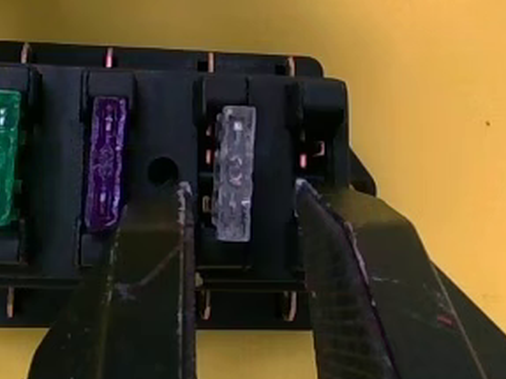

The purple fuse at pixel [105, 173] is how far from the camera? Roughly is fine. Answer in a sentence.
Relative to the camera, the purple fuse at pixel [105, 173] sits at a depth of 11 centimetres.
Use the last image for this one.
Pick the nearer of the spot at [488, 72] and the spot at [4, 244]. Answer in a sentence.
Comparing the spot at [488, 72] with the spot at [4, 244], the nearer to the camera is the spot at [4, 244].
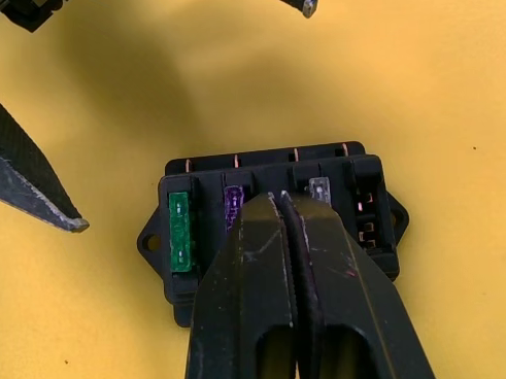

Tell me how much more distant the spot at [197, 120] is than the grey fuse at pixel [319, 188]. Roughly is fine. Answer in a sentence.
In this image, the spot at [197, 120] is behind the grey fuse at pixel [319, 188] by roughly 2 centimetres.
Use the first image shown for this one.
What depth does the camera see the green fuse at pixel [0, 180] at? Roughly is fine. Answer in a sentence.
Along the camera's viewing axis, the green fuse at pixel [0, 180] is 11 centimetres out.
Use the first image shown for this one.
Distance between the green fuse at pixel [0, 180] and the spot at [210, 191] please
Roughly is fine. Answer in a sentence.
A string stretched from the green fuse at pixel [0, 180] to the spot at [210, 191] would measure 3 centimetres.
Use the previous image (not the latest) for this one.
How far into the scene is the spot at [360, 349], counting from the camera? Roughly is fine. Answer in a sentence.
The distance between the lens and the spot at [360, 349] is 7 centimetres.
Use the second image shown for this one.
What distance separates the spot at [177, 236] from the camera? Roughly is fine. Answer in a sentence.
Relative to the camera, the spot at [177, 236] sits at a depth of 11 centimetres.
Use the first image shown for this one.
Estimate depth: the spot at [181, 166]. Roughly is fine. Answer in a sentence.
The distance from the camera to the spot at [181, 166] is 12 centimetres.
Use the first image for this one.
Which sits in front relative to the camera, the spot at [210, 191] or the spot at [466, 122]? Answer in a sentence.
In the depth comparison of the spot at [210, 191] and the spot at [466, 122], the closer one is the spot at [210, 191].
